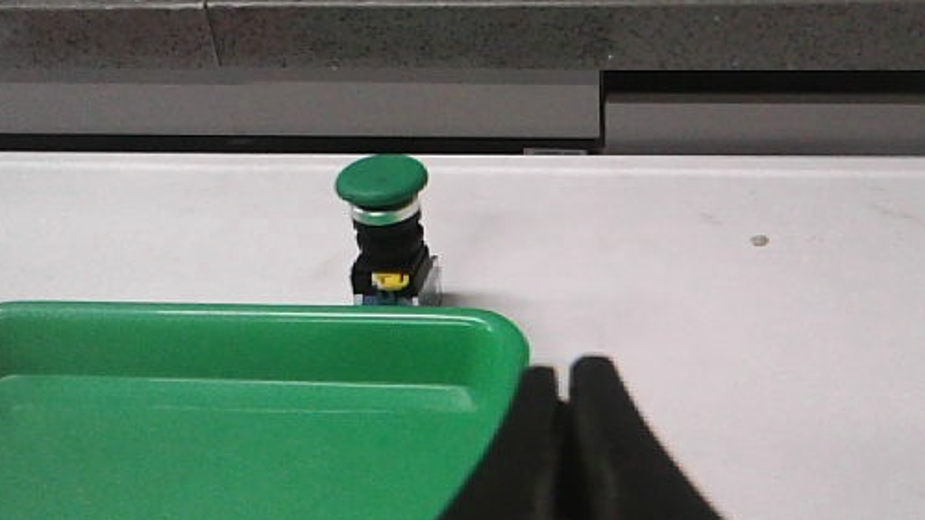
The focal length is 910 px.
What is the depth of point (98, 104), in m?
0.566
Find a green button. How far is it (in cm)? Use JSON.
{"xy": [385, 180], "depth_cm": 37.7}
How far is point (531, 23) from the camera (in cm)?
50.6
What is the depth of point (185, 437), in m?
0.357
